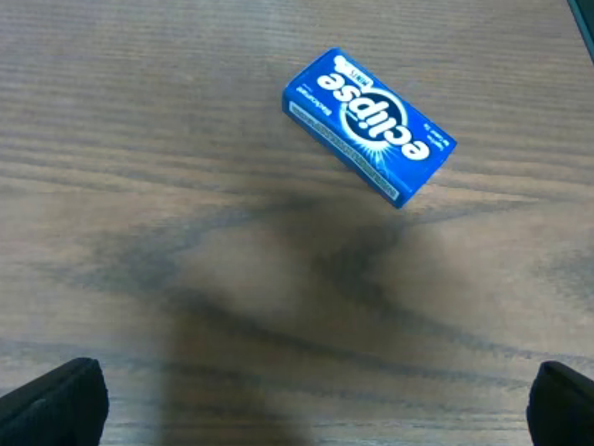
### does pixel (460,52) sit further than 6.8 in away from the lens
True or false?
True

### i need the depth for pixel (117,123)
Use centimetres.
It's 22.9 cm away.

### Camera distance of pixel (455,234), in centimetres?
21.5 cm from the camera.

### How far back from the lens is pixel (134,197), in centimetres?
Looks like 21.6 cm.

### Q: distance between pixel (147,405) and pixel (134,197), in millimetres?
91 mm or so.

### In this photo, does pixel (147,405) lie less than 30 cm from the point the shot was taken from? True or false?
True

